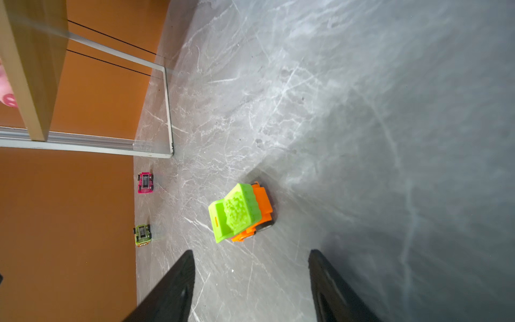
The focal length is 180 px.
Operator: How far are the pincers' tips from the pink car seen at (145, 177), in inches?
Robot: 16 in, roughly.
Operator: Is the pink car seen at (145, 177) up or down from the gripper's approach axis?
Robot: In the end effector's frame, pointing straight at the pink car seen at (145, 177) requires the gripper to move down.
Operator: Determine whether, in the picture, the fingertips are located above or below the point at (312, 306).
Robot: In the picture, the fingertips are above the point at (312, 306).
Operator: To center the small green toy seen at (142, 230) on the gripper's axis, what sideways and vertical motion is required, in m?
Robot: Go 0.24 m to the left and 0.24 m down.
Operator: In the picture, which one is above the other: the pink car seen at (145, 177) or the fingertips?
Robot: The pink car seen at (145, 177) appears above the fingertips in the picture.
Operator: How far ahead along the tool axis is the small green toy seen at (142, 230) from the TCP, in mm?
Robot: 235 mm in the pointing direction.
